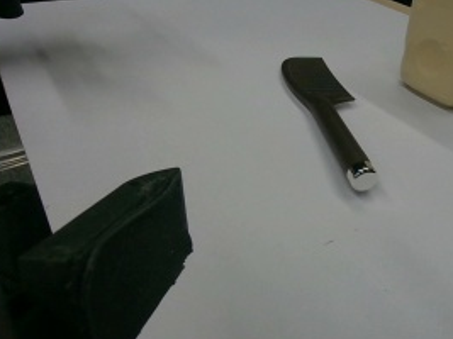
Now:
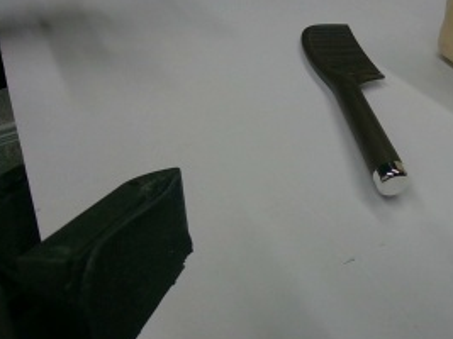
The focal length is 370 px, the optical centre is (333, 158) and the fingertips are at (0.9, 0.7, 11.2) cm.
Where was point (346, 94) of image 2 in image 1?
[322, 112]
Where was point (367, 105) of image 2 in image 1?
[340, 120]
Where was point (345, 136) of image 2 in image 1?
[321, 146]
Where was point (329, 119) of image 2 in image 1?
[308, 133]
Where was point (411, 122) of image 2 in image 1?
[378, 135]
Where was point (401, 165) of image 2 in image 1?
[370, 164]
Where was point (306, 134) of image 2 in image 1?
[287, 145]
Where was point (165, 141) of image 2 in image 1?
[160, 151]
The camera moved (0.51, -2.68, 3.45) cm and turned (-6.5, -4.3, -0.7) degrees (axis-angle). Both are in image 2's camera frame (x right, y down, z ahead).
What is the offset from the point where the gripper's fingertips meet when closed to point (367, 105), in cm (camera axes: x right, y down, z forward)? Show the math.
Same point in image 1: (340, 120)
Lens distortion: small
With the camera's turn undone = (340, 120) rotated by (6.5, 4.3, 0.7) degrees = (369, 77)
Shift in y = 77 - 105 = -28 px
Pixels from centre = 77 - 158 = -81 px
Depth = (focal length × move down - pixels from centre × move ahead) / shift = (370 × (-2.68) - (-81) × 3.45) / (-28) = (-991.6 - (-279.45)) / (-28) = -712.15 / (-28) = 25.4 cm
Right of the camera = (x - centre x) × depth / focal length = (367 - 333) × 25.4 / 370 = 2.3 cm
Down from the camera = (y - centre y) × depth / focal length = (105 - 158) × 25.4 / 370 = -3.6 cm
Offset = (right, down, depth) - fingertips = (2.3, -3.6, 25.4) - (0.9, 0.7, 11.2) = (1.4, -4.3, 14.2) cm
Between the fingers? no
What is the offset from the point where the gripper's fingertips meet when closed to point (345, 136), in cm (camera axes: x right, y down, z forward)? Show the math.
Same point in image 1: (321, 146)
Lens distortion: small
With the camera's turn undone = (321, 146) rotated by (6.5, 4.3, 0.7) degrees = (349, 104)
Shift in y = 104 - 136 = -32 px
Pixels from centre = 104 - 158 = -54 px
Depth = (focal length × move down - pixels from centre × move ahead) / shift = (370 × (-2.68) - (-54) × 3.45) / (-32) = (-991.6 - (-186.3)) / (-32) = -805.3 / (-32) = 25.2 cm
Right of the camera = (x - centre x) × depth / focal length = (345 - 333) × 25.2 / 370 = 0.8 cm
Down from the camera = (y - centre y) × depth / focal length = (136 - 158) × 25.2 / 370 = -1.5 cm
Offset = (right, down, depth) - fingertips = (0.8, -1.5, 25.2) - (0.9, 0.7, 11.2) = (-0.1, -2.2, 14.0) cm
Between the fingers? no
